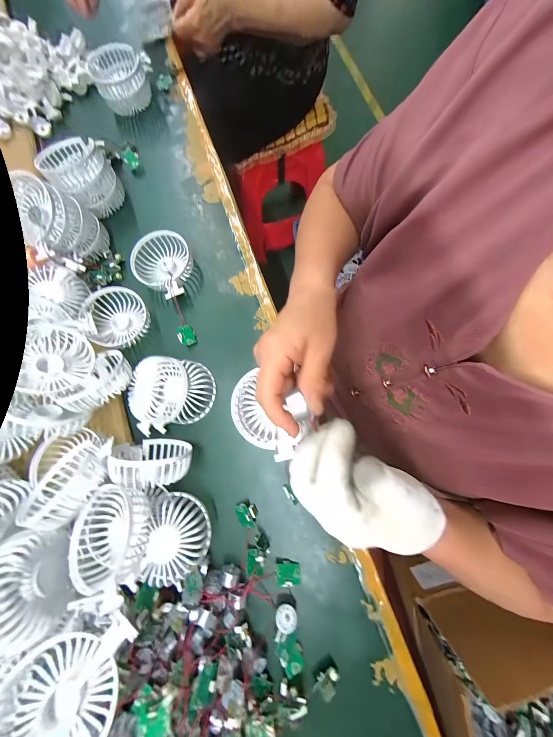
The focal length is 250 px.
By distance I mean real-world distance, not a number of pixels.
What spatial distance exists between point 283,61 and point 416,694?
1138 millimetres

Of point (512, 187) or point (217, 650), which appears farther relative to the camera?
point (217, 650)

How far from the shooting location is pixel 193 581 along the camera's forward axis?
0.939 feet

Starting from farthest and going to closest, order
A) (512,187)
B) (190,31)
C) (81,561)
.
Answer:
(190,31)
(81,561)
(512,187)

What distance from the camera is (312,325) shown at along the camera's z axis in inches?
7.47

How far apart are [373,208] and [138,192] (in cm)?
44.0

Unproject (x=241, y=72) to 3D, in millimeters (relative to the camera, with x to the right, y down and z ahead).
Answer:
(-85, -720, 605)

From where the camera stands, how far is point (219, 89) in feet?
2.13

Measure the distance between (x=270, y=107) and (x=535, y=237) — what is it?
34.05 inches

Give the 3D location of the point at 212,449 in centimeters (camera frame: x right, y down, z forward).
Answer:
(-9.5, 12.1, 37.2)

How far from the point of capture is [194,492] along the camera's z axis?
33.8 centimetres

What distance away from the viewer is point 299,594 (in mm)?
293

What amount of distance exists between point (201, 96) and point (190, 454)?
2.985ft

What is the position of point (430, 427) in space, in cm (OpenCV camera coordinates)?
(13.9, 5.4, 22.4)

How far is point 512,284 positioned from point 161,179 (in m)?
0.55

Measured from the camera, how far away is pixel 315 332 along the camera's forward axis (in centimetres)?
18.8

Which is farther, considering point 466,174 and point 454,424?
point 454,424

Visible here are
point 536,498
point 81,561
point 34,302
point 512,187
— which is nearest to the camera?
point 512,187

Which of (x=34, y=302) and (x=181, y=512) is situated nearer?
(x=181, y=512)

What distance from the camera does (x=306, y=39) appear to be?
0.55 metres

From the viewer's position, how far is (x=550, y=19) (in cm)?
11.8

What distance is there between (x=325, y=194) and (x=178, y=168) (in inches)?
12.66

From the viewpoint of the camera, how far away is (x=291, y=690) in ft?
0.89
